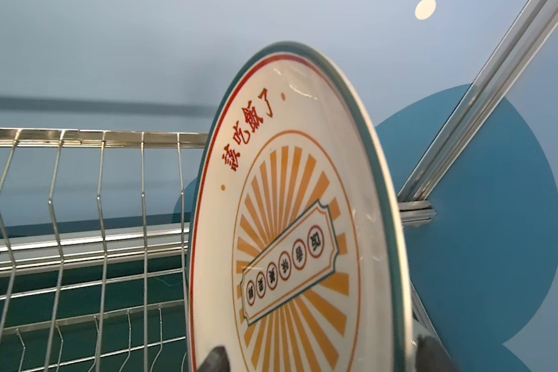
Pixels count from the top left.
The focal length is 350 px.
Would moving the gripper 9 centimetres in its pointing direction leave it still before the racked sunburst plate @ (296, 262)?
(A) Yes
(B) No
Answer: B
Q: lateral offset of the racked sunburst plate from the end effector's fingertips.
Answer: 0.8 centimetres left
